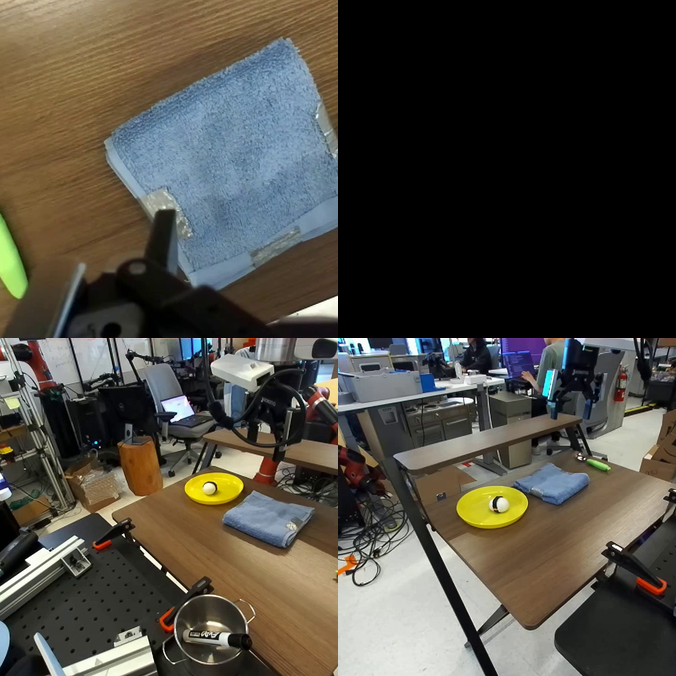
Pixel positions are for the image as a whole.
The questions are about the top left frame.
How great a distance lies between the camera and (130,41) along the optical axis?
33.2cm

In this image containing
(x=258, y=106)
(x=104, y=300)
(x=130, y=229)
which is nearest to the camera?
(x=104, y=300)

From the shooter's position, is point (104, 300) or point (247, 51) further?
point (247, 51)

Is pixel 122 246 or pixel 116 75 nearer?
pixel 116 75

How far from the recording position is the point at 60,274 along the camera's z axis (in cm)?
11.3

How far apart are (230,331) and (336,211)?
11.40 inches

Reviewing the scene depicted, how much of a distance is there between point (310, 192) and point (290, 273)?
0.095 meters

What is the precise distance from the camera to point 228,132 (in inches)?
13.02

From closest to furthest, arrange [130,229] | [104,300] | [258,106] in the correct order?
1. [104,300]
2. [258,106]
3. [130,229]

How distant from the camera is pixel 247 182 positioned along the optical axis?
342mm

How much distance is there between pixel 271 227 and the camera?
1.155 ft

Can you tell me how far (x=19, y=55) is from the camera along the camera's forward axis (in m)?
0.337

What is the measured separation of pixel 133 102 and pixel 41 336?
26.9cm

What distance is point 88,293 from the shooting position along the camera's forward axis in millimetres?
114

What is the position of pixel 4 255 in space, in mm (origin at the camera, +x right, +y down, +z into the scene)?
(-133, 71, 368)

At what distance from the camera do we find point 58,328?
0.093 metres

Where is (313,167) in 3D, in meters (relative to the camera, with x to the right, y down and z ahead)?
(0.116, -0.002, 0.332)

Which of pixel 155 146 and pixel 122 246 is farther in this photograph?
pixel 122 246

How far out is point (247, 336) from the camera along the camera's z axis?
80 mm

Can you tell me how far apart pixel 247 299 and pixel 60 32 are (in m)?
0.283

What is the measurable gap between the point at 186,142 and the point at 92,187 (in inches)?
3.53

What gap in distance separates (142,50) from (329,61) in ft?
0.491

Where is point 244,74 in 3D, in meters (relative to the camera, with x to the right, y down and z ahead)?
(0.056, -0.071, 0.315)
